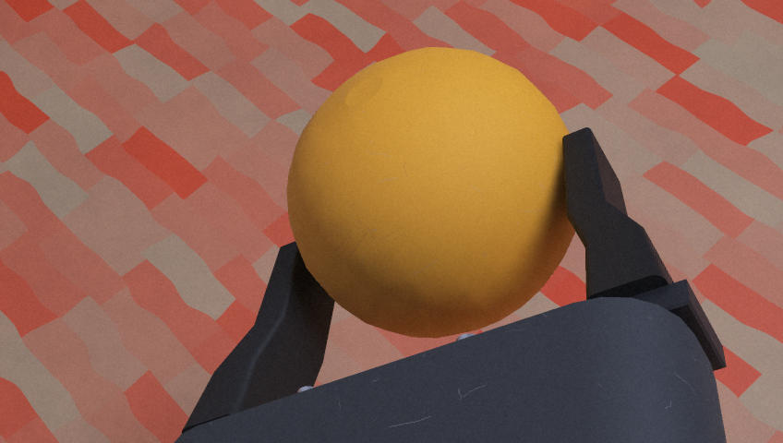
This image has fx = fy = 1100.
How far off is point column 351, row 425 from whoever took this picture?
~18.9 cm
Please determine how far apart point column 351, row 425 and point column 283, row 416 are.
~1.7 cm
Is the gap between the camera and point column 673, row 387 smaller than 20 cm? Answer yes or no.
yes
I'd like the distance from the camera to point column 283, row 416.
~20.0 cm
How much extra depth does point column 546, row 46 have over point column 557, row 236?
~33.3 cm
Estimate depth: point column 85, row 356.
~47.5 cm
